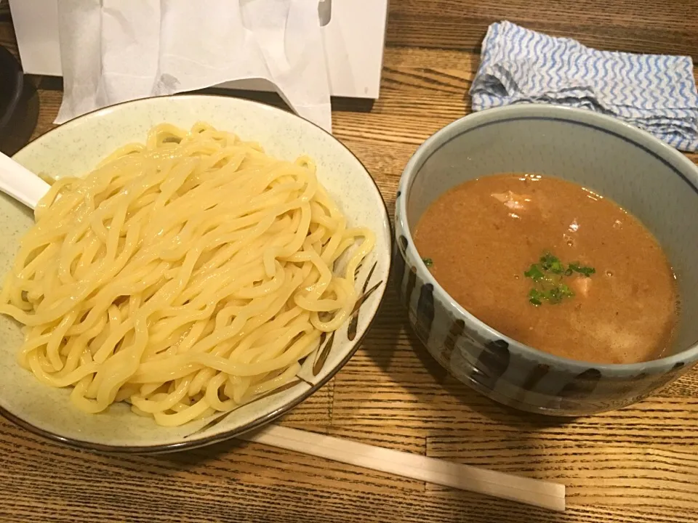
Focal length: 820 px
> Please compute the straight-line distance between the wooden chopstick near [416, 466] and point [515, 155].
7.1 inches
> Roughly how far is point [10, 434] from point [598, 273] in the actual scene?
12.4 inches
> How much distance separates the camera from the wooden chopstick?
16.1 inches
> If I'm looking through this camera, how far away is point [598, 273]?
16.7 inches
